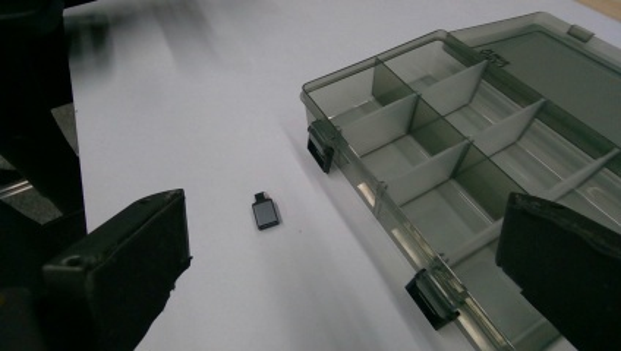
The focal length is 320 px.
If I'm looking through this camera, how far away is point (179, 95)? No need to be exact. Answer in a sentence.
=> The depth is 29 centimeters.
Between point (494, 98) and point (462, 171), which is nearer the lens? Answer in a sentence.
=> Pretty sure it's point (462, 171).
Which of these is closer to the viewer: point (194, 325) or point (91, 111)? Answer in a sentence.
=> Pretty sure it's point (194, 325).
